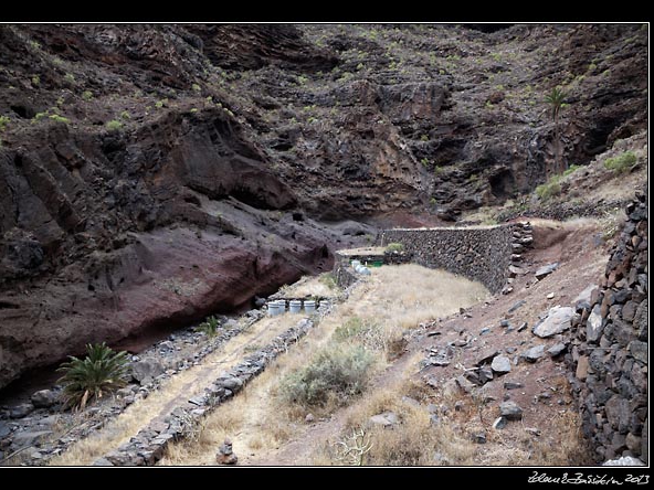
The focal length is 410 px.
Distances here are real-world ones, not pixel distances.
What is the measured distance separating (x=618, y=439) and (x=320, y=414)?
3904mm

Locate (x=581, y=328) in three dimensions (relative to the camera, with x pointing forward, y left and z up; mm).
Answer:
(5347, -3224, -1057)

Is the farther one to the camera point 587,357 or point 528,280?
point 528,280

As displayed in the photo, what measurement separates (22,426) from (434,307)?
48.5 ft

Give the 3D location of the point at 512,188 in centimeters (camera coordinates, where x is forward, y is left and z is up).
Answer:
(4306, -1895, 584)

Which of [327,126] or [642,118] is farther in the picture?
[327,126]

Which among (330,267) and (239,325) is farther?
(330,267)

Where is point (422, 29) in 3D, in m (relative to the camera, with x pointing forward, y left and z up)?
(77.19, -17.62, 39.94)

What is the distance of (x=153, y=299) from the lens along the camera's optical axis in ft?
76.4

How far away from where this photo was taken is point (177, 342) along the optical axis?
22.8 metres

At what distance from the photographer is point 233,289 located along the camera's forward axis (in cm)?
2770

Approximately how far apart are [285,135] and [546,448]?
43229 mm

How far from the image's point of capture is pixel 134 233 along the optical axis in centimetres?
2560

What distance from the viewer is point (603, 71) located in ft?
139

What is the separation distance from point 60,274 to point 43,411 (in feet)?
25.2

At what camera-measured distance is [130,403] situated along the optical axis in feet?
33.1

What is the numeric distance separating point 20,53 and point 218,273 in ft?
61.1

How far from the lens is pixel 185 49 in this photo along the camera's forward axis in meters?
42.4

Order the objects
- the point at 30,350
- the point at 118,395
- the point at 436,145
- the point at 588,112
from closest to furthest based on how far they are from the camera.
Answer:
the point at 118,395 → the point at 30,350 → the point at 588,112 → the point at 436,145

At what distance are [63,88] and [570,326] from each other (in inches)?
1269

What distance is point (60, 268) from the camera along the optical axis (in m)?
21.1

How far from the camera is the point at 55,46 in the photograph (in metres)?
30.8

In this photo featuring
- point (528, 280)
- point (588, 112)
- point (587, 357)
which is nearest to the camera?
point (587, 357)
